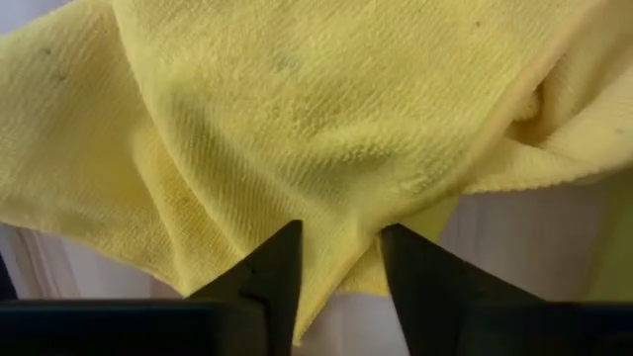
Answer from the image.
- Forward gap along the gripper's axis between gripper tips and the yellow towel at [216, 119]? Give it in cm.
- approx. 0.9 centimeters
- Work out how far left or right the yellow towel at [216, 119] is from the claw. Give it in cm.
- left 4.4 centimeters
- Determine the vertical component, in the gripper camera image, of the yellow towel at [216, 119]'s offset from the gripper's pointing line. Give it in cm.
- up 3.8 centimeters
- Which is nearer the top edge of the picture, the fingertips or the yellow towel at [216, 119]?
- the yellow towel at [216, 119]
